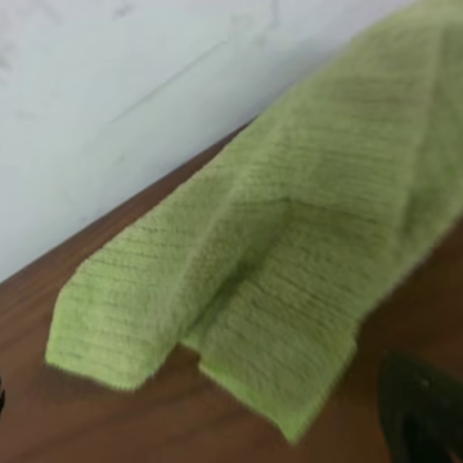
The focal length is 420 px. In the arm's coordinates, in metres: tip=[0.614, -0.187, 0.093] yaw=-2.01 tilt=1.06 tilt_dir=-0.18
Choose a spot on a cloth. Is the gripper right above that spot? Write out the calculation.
Cloth: at (247, 274)
Going straight down, the gripper lands at: (280, 435)
Offset right in the image: about 0.000 m
Offset up in the image: about 0.059 m
Image right, in the arm's axes = (cos(yaw), sin(yaw)) = (cos(-2.01), sin(-2.01)) = (-0.425, -0.905)
Image up, in the arm's axes = (-sin(yaw), cos(yaw)) = (0.905, -0.425)
Move = offset right * image right + offset up * image up = 0.000 * (-0.425, -0.905) + 0.059 * (0.905, -0.425) = (0.053, -0.025) m
New position = tip + move = (0.614, -0.187) + (0.053, -0.025) = (0.667, -0.212) m
Length of the move = sqrt(0.053^2 + (-0.025)^2) = 0.059 m
Lined up (within 0.02 m)? 0.059 >= 0.02, so no
